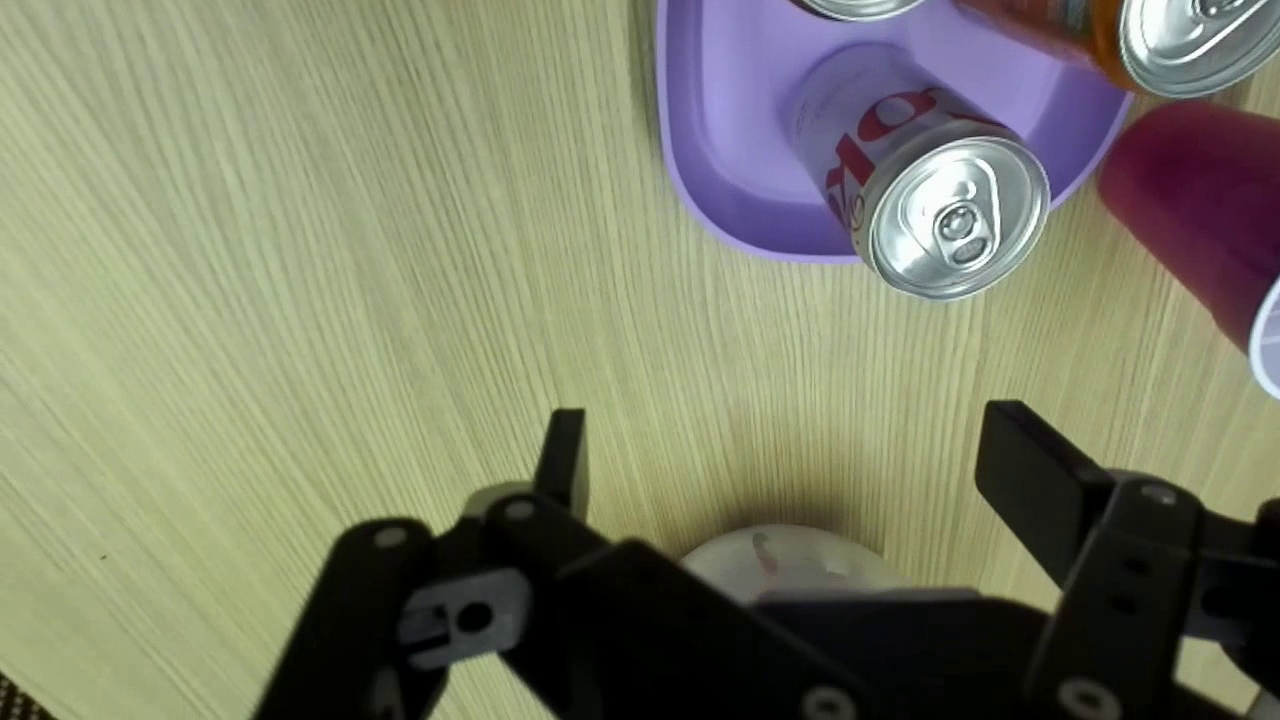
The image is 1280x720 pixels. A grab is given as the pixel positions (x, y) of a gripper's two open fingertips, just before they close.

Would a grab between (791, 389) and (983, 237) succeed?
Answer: No

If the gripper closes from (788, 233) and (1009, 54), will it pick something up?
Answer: Yes

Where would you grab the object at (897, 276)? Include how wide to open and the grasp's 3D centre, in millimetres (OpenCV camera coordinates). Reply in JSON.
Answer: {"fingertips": [[829, 262], [1017, 90]], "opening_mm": 78, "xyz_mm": [91, -57, 244]}

